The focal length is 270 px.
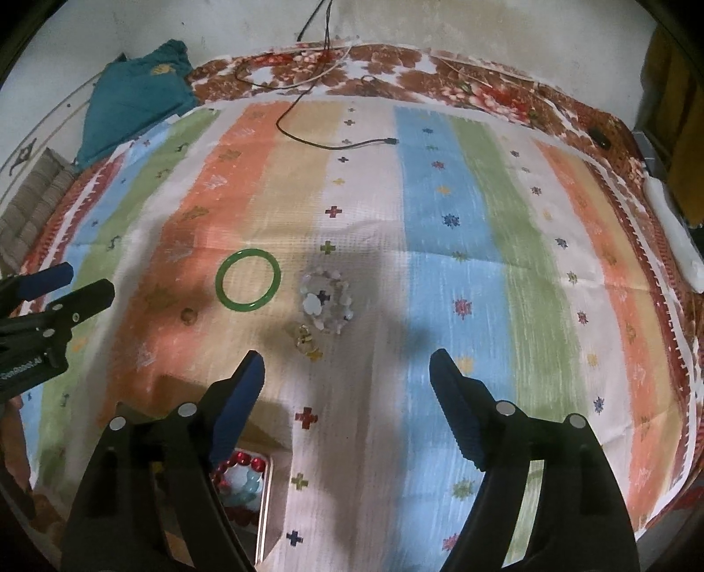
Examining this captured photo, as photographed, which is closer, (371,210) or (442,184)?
(371,210)

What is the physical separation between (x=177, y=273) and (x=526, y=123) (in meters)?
0.805

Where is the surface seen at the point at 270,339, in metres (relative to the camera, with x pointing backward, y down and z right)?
(-0.240, 0.047, -0.074)

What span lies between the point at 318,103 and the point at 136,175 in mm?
401

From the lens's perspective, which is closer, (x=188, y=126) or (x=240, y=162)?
(x=240, y=162)

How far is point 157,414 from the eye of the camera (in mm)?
193

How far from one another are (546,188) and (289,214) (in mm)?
435

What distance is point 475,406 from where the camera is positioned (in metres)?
0.077

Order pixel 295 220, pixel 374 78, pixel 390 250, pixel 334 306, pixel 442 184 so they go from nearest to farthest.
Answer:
1. pixel 334 306
2. pixel 390 250
3. pixel 295 220
4. pixel 442 184
5. pixel 374 78

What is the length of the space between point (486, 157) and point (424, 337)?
357mm

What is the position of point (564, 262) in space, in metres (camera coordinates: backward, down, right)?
(-0.288, -0.035, 0.295)

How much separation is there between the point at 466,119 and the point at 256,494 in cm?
69.3

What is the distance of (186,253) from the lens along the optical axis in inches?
11.14

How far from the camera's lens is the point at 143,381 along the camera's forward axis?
0.204m

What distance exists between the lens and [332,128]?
40.9 centimetres

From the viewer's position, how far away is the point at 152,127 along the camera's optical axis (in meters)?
0.449

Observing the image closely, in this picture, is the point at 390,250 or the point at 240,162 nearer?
the point at 390,250

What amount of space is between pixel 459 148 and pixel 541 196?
6.48 inches

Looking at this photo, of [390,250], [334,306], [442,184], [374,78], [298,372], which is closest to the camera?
[298,372]

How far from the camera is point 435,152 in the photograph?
383 millimetres

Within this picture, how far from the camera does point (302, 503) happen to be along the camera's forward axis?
167 millimetres

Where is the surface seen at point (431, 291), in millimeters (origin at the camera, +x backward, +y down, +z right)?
(-260, 4, 79)

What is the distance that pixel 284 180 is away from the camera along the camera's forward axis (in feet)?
1.123
